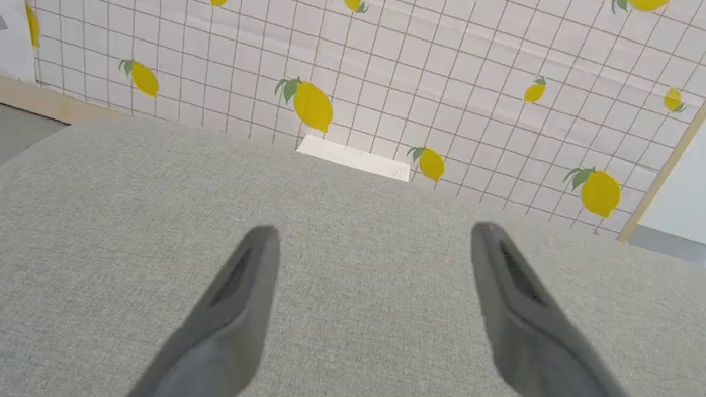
> Along the viewing direction, how far away is pixel 6,81? Give it in cm. Answer in JSON.
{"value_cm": 102.7}
> What's the distance to the lemon-print wall panel located at 359,19 from the camera position? Give it in cm. Answer in JSON.
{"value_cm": 86.5}
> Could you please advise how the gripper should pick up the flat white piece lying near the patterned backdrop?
Pinch it gently by an edge.
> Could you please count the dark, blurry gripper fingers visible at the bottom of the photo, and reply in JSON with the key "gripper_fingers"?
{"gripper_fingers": 2}
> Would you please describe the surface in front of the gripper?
It is a flat, speckled grey surface with a fabric-like look.
